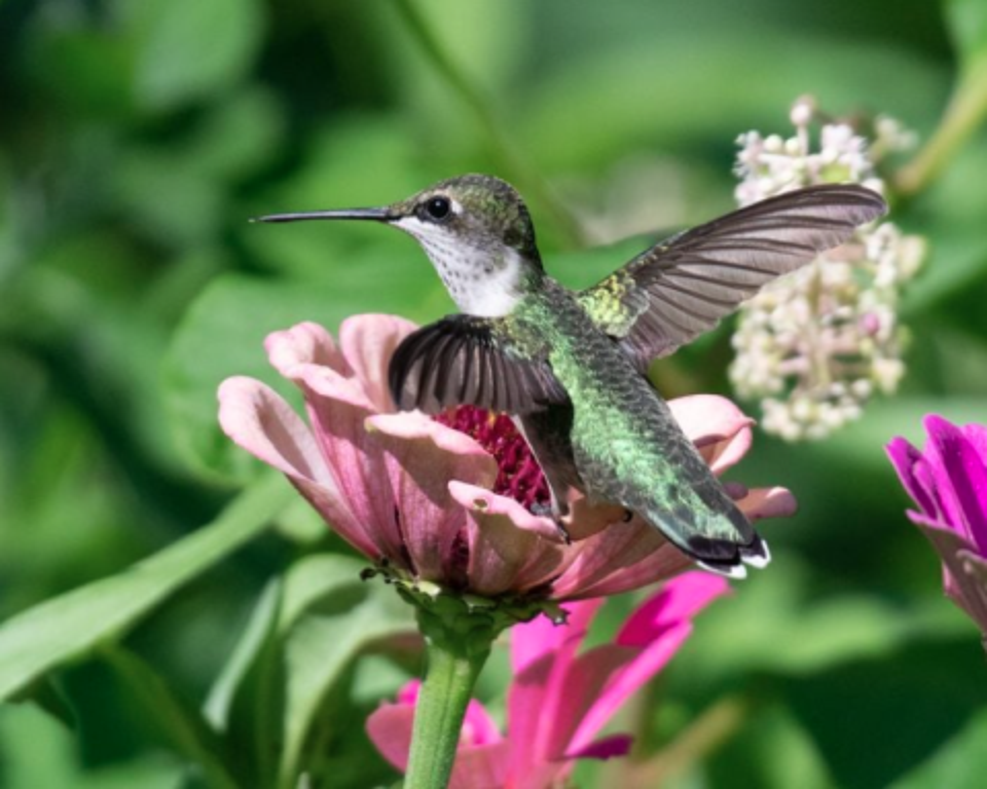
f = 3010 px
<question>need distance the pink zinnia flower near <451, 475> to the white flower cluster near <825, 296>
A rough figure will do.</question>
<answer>approx. 9 centimeters</answer>
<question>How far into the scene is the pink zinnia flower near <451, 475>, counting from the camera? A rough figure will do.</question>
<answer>approx. 37 centimeters</answer>
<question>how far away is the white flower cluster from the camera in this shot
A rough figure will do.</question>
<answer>approx. 44 centimeters</answer>
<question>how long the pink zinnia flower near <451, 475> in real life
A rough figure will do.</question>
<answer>approx. 7 centimeters</answer>
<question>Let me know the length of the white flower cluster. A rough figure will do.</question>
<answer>approx. 5 centimeters</answer>
